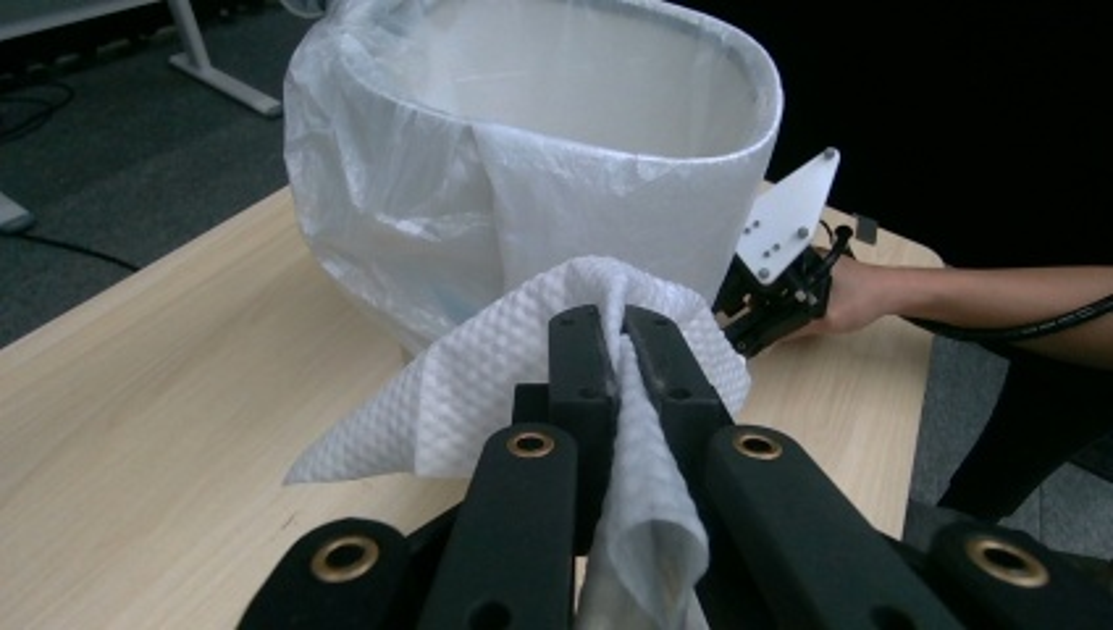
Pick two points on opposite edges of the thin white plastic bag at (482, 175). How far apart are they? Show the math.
True size ≈ 21.1 cm
Edges: (290, 175), (762, 175)
Size in the image = 762 − 290 = 472 px
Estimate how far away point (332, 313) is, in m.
0.46
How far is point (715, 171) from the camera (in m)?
0.23
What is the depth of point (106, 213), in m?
1.45
